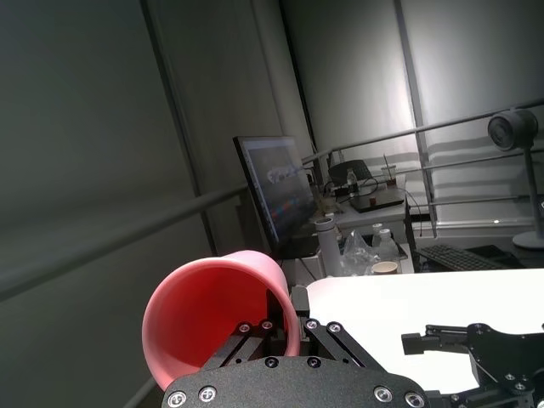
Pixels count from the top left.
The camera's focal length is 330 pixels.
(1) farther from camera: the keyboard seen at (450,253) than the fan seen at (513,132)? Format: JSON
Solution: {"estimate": false}
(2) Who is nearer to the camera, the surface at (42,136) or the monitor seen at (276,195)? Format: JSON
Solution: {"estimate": "surface at (42,136)"}
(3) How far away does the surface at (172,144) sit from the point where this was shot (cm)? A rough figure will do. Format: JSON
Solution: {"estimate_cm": 124}
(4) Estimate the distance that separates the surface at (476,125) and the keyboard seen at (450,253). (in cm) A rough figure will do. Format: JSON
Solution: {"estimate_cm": 194}
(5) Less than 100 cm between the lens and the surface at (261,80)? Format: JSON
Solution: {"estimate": false}
